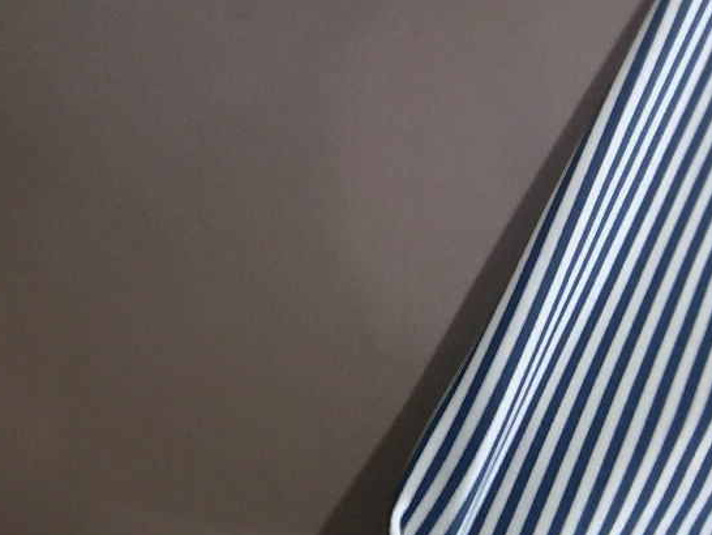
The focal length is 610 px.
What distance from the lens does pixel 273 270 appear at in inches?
7.40

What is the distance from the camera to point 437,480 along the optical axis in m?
0.18

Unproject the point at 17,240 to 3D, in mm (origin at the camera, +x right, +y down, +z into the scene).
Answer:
(-105, -8, 189)

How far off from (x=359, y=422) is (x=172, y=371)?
5.9 centimetres

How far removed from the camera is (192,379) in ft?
0.60

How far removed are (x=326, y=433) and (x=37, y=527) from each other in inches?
3.54

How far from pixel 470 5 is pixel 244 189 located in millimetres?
95

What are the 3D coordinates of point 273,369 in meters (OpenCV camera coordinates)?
(-0.025, 0.031, 0.184)

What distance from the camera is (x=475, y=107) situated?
19.5cm

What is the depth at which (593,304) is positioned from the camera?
7.60 inches

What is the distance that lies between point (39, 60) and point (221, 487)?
0.479 ft

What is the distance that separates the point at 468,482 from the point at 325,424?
47 mm

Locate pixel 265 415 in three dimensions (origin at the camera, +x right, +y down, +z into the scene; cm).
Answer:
(-2.7, 4.5, 18.2)

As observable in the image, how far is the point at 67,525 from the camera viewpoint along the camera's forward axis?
17.8 cm

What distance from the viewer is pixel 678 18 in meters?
0.20

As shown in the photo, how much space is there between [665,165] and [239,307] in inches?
5.74

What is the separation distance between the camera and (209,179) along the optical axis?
0.19 m

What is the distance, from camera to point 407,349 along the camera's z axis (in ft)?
0.61
